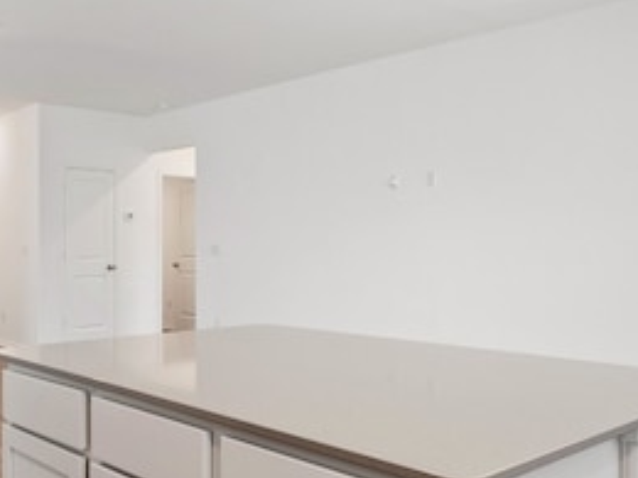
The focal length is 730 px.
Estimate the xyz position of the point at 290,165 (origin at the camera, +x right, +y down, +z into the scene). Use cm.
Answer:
(-26, -67, 665)

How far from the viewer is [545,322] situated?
4.70 m

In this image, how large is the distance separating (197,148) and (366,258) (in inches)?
103

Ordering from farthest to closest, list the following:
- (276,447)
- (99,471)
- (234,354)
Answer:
(234,354) > (99,471) > (276,447)

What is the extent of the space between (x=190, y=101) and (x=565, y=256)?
4.38 metres

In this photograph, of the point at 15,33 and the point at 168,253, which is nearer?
the point at 15,33

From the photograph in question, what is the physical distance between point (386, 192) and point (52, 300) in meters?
3.93

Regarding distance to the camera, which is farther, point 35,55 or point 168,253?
point 168,253

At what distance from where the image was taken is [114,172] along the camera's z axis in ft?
26.9

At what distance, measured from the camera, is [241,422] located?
1.31 meters

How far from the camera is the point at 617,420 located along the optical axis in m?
1.32

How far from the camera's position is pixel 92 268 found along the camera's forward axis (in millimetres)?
8059

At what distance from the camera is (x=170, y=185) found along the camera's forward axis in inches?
413

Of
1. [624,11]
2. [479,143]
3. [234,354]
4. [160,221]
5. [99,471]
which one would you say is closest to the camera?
[99,471]

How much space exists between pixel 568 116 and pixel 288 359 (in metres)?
3.26

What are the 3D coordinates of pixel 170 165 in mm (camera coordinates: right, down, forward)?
(-1944, -960, 9513)

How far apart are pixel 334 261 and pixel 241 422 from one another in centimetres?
493

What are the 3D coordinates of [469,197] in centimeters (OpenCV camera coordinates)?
(106, -29, 516)

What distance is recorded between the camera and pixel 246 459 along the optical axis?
1.34 m

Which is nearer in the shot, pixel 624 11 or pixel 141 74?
pixel 624 11

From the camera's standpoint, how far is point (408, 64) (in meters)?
5.61

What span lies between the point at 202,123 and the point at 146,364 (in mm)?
5977

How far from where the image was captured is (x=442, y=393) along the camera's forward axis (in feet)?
5.10
